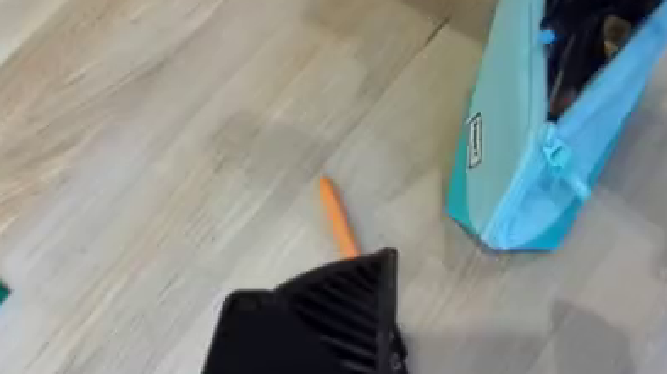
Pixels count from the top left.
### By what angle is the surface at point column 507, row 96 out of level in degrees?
68

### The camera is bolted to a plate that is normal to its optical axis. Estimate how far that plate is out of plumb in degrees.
70

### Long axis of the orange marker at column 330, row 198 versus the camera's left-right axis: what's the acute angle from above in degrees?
71

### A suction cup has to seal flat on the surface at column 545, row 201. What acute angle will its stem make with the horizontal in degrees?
27

